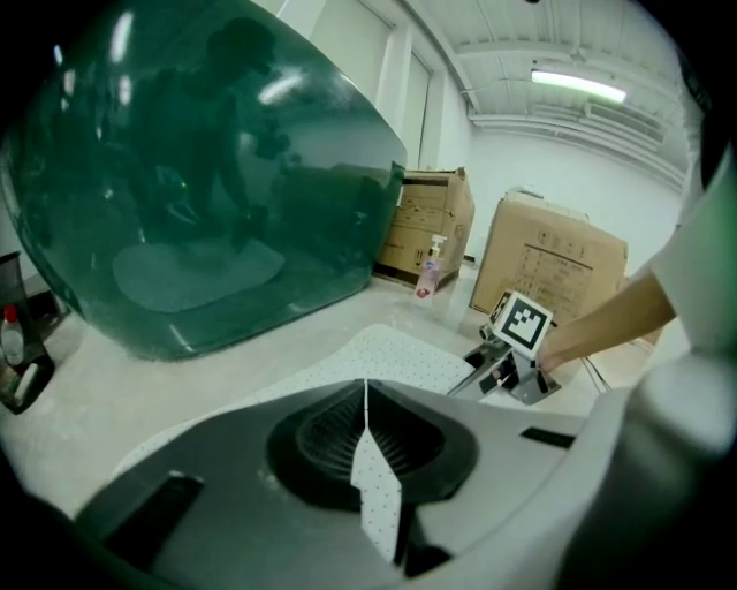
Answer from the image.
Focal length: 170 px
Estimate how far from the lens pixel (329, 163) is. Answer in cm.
about 28.0 cm

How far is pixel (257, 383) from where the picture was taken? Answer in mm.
about 241 mm

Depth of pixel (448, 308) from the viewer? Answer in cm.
about 62.9 cm

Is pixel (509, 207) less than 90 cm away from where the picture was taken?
yes

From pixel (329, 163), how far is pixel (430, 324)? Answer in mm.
about 478 mm

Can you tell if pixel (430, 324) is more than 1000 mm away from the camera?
no

